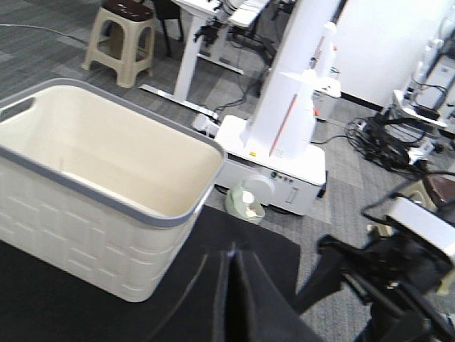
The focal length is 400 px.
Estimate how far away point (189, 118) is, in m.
2.744
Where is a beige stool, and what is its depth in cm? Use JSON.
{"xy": [126, 31], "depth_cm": 266.9}
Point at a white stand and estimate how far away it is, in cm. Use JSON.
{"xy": [283, 138], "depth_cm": 200.6}
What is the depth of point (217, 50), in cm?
356.9
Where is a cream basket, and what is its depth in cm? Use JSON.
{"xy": [93, 234], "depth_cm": 58.8}
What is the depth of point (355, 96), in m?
3.860
